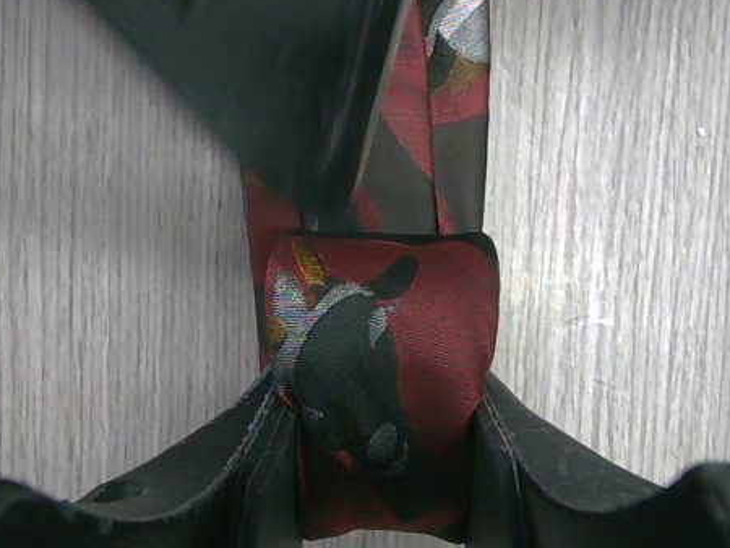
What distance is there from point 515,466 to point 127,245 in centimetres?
11.5

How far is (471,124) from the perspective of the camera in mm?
151

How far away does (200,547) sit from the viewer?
0.060 metres

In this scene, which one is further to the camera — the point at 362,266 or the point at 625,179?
the point at 625,179

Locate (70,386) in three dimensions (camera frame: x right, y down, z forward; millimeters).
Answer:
(-74, 28, 162)

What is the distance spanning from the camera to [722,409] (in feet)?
0.509

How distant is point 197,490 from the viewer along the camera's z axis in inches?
2.88

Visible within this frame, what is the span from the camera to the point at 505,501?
0.260 ft

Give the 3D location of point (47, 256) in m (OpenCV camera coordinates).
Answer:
(-0.078, -0.004, 0.161)

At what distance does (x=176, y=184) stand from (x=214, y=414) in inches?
2.28

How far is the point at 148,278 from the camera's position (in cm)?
16.0

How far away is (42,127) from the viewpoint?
161mm

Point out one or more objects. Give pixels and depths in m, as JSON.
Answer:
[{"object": "loose length", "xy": [453, 31], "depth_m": 0.149}, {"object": "compact roll", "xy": [383, 370], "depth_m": 0.110}]

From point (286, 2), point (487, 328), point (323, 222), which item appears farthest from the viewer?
point (323, 222)

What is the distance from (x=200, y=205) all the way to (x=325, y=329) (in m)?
0.064

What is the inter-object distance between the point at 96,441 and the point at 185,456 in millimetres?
87

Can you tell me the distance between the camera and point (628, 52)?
15.5 cm

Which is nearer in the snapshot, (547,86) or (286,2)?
(286,2)
